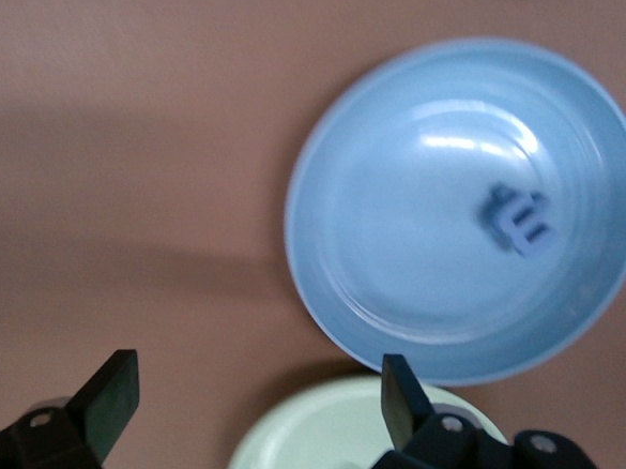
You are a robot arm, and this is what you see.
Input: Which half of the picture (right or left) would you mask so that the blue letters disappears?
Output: right
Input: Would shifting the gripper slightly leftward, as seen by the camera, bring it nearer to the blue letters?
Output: no
